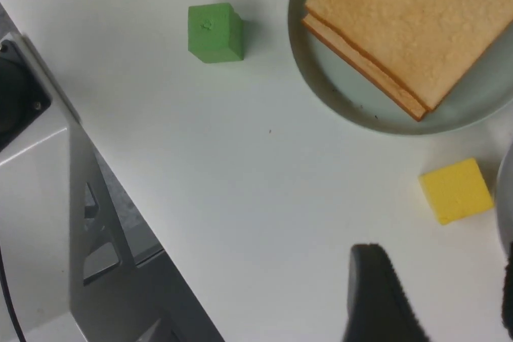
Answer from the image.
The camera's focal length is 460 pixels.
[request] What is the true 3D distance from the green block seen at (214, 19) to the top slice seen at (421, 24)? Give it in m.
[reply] It's about 0.152 m.
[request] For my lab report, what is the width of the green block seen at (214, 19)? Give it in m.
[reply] Probably around 0.044 m.
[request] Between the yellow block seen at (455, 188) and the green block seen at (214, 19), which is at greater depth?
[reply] The green block is further.
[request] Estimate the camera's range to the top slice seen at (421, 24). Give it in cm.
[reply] Looks like 30.2 cm.
